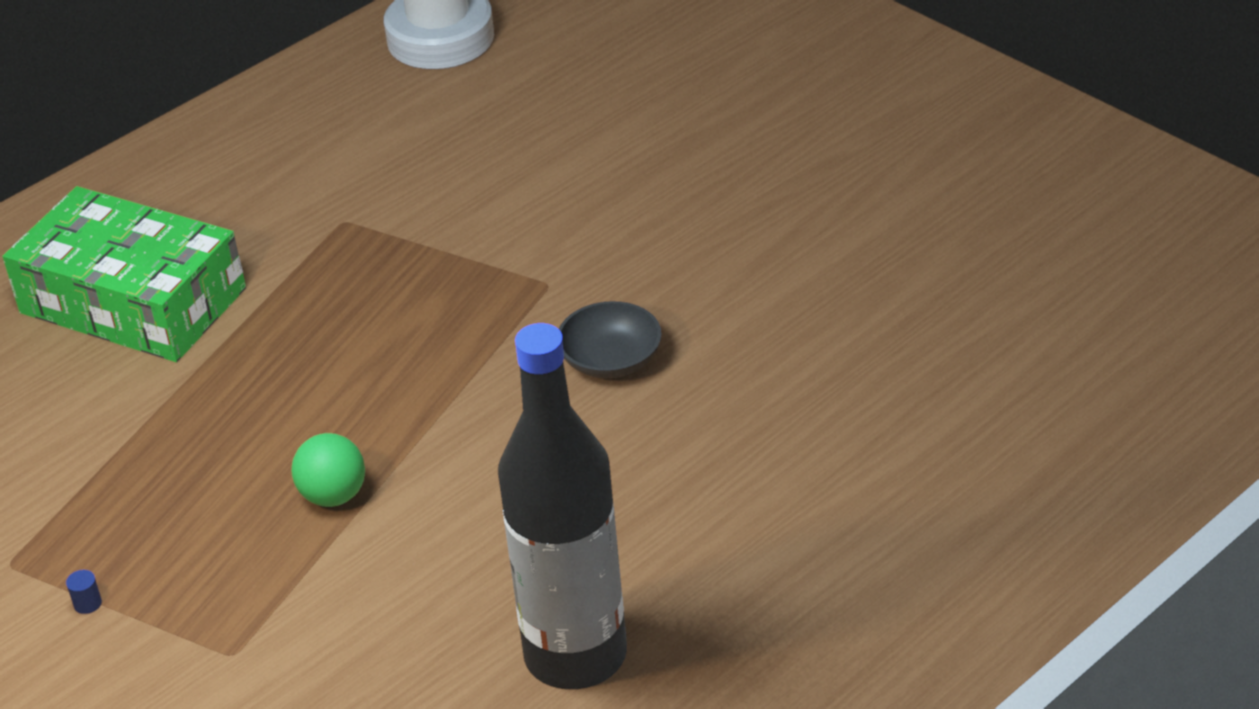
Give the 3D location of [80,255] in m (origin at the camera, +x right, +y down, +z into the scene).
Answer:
(-0.464, -0.083, 1.996)

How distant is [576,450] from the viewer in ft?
5.12

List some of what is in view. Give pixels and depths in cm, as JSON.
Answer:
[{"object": "box", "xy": [125, 273], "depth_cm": 197.4}, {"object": "cylinder", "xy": [84, 591], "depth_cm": 175.9}]

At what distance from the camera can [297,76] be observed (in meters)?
2.29

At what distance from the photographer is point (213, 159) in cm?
219.8

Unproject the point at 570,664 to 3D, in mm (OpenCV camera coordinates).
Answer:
(-42, 219, 1672)

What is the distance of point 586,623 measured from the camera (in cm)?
164.7

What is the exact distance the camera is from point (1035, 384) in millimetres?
1899

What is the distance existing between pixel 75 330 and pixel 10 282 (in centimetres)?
7.0

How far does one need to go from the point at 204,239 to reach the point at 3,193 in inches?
59.86

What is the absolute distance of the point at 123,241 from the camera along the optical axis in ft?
6.58

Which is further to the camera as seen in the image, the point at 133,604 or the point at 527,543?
the point at 133,604

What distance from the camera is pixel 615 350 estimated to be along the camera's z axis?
6.416 feet

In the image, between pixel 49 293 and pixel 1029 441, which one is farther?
pixel 49 293

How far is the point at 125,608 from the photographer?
177.6cm

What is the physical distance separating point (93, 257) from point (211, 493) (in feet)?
0.86

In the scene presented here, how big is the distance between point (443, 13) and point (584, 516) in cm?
82.6

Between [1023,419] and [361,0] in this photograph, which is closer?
[1023,419]
